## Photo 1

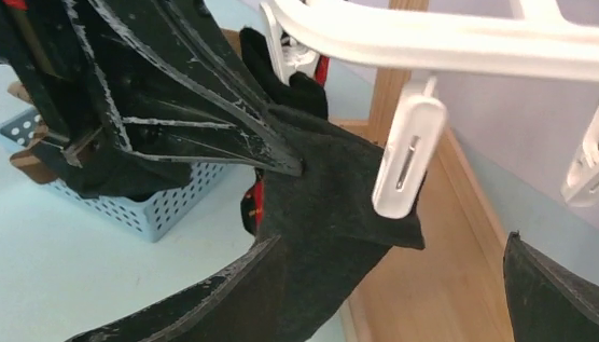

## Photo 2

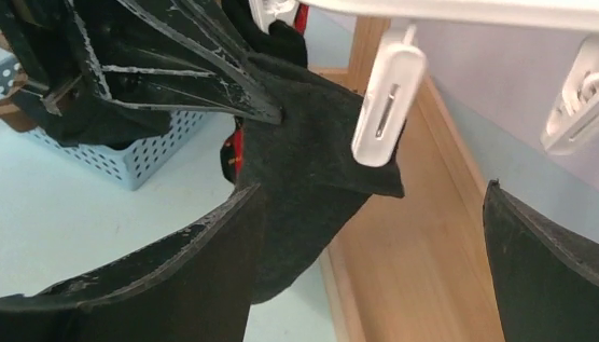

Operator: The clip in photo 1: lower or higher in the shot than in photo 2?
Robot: lower
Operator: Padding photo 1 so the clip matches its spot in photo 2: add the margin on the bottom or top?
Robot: bottom
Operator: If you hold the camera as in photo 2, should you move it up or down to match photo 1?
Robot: up
